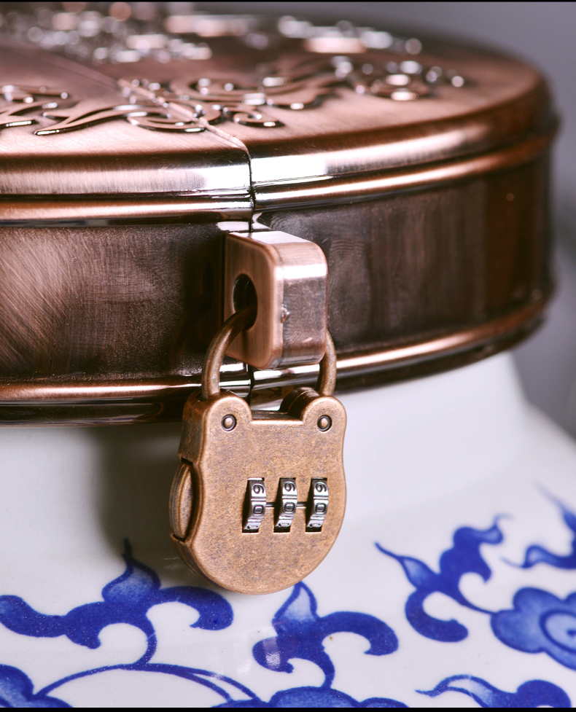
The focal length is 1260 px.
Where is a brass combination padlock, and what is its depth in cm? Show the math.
Pixel: (257, 480)
Edges: (248, 310), (248, 592)
Size in pixels = 592 - 310 = 282 px
Real size ~ 4.3 cm
Distance = focal length * real size / size in pixels = 1260 * 4.3 / 282 = 19.2 cm
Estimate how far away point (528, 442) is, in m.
0.260
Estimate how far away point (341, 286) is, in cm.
20.4
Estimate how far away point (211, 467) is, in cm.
18.7
